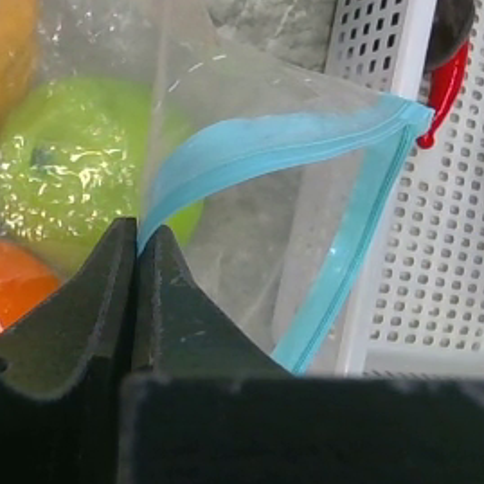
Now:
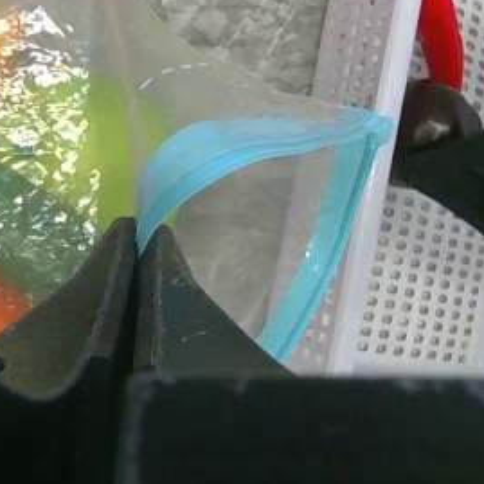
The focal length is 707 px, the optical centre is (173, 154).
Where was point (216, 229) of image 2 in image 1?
[223, 215]
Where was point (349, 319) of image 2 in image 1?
[361, 307]
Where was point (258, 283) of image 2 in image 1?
[266, 270]
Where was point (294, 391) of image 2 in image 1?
on the gripper
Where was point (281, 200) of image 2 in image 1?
[290, 185]
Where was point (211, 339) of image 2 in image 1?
on the gripper
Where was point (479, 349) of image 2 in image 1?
out of view
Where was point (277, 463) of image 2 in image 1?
on the gripper
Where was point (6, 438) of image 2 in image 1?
on the gripper
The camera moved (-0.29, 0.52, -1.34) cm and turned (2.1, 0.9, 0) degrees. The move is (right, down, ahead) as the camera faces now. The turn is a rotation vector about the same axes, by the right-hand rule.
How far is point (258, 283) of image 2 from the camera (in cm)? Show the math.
Same point in image 1: (266, 270)
Lens distortion: small
Without the rotation = (266, 270) rotated by (-2.1, -0.9, 0) degrees = (255, 297)
Parallax in y = 297 - 283 = 14 px
Pixels from centre = 297 - 154 = 143 px
Depth = (focal length · move down - pixels from centre · move ahead) / parallax = (707 · 0.52 - 143 · (-1.34)) / 14 = (367.64 - (-191.62)) / 14 = 559.26 / 14 = 39.9 cm
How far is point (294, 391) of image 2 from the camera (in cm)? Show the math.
Same point in image 1: it moves with the camera, so can't triangulate
Depth ≈ 3.3 cm
